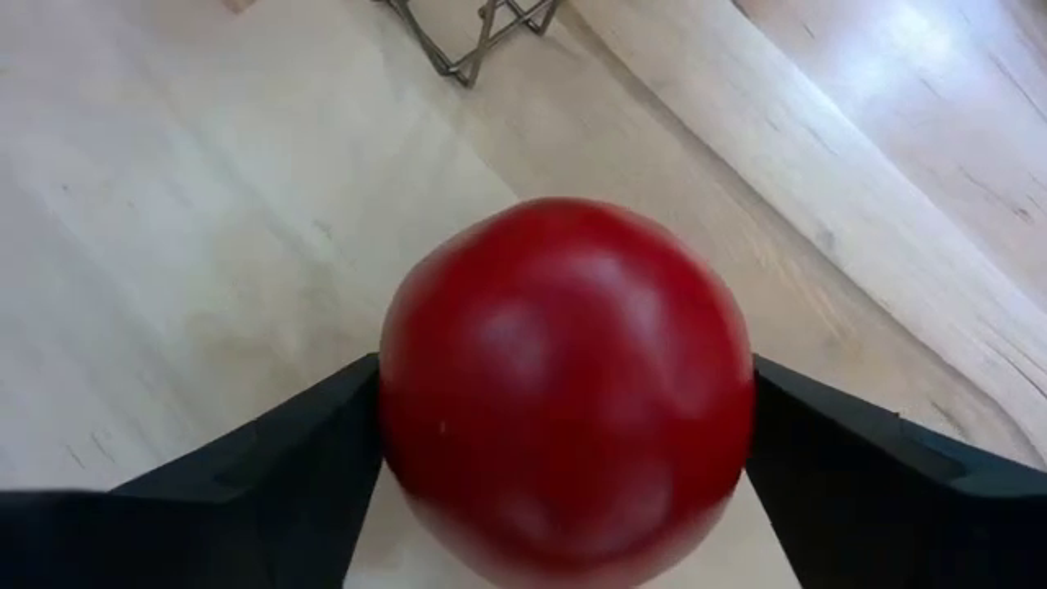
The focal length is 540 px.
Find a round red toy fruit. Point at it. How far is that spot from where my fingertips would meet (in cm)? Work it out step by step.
Where the fingertips would meet: at (572, 381), depth ≈ 10.9 cm
Round red toy fruit: at (565, 401), depth ≈ 7.4 cm
Forward = object depth − fingertip depth = 7.4 − 10.9 = -3.5 cm
Right of the fingertips ≈ -0.4 cm
Down from the fingertips ≈ -0.3 cm
Straight-line distance = √(forward² + right² + down²) = √((-3.5)² + (-0.4)² + (-0.3)²) = 3.5 cm
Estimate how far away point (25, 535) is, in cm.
3.5
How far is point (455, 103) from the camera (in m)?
0.141
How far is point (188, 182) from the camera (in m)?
0.131
